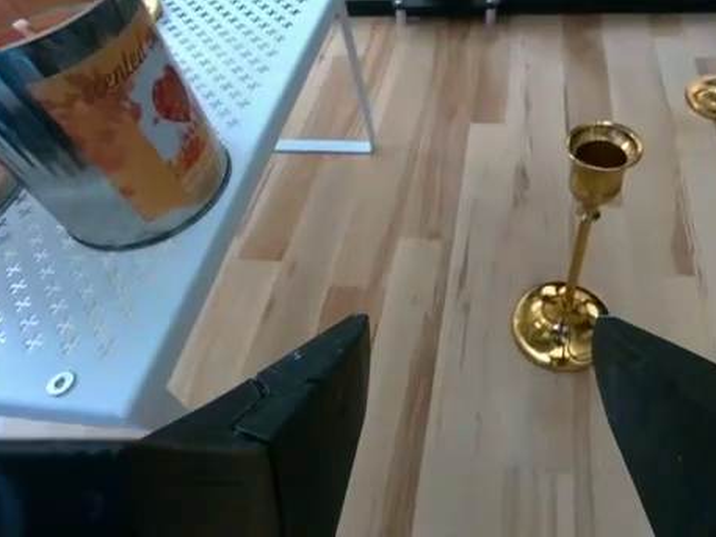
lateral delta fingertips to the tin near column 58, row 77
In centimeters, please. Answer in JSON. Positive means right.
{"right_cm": -13.4}
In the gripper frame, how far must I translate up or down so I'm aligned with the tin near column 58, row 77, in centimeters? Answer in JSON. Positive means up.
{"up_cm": 5.5}
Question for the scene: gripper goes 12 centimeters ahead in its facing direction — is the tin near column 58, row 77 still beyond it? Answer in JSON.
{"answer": false}
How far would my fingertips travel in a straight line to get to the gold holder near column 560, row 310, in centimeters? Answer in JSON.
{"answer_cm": 23.7}
